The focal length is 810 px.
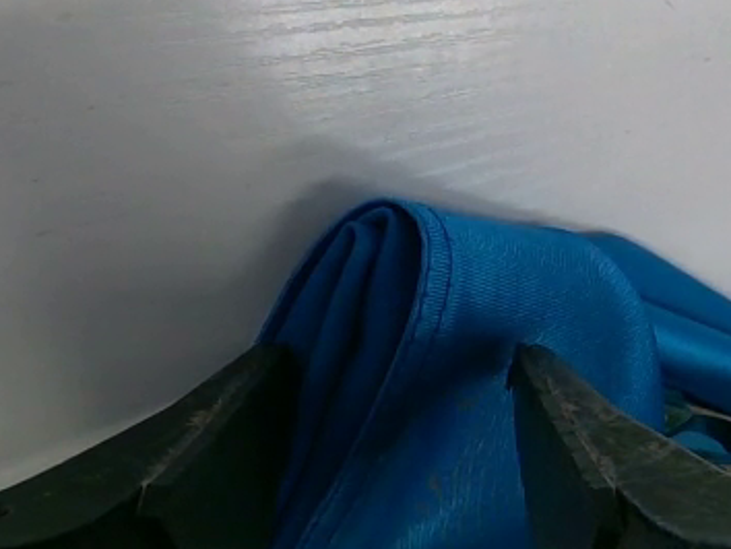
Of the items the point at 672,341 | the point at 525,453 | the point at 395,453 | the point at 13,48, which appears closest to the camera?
the point at 13,48

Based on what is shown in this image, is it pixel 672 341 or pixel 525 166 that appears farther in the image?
pixel 672 341

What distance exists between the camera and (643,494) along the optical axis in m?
0.076

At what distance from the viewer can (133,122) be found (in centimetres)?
11.9

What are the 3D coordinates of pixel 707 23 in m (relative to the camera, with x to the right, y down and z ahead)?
(0.071, -0.052, 0.161)

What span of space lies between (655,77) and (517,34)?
39 mm

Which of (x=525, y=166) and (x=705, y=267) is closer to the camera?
(x=525, y=166)

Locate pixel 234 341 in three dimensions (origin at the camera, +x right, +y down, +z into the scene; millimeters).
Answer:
(-24, 12, 150)

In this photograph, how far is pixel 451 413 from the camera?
0.154 meters

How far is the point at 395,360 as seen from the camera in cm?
14.4

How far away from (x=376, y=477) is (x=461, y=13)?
86 millimetres

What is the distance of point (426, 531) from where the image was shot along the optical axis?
165 mm

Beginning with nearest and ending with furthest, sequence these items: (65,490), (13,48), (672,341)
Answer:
(65,490) < (13,48) < (672,341)

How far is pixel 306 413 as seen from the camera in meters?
0.150

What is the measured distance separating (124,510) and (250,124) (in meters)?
0.068

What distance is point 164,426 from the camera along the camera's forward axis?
0.338 ft

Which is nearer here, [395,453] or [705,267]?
[395,453]

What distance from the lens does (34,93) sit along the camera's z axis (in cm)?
11.1

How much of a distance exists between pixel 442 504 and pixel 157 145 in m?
0.090

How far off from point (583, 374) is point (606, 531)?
3.81 inches

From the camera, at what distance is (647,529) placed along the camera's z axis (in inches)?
2.49

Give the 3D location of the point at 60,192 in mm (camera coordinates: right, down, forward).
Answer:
(-44, -12, 120)

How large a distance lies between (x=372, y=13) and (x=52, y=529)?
0.292ft
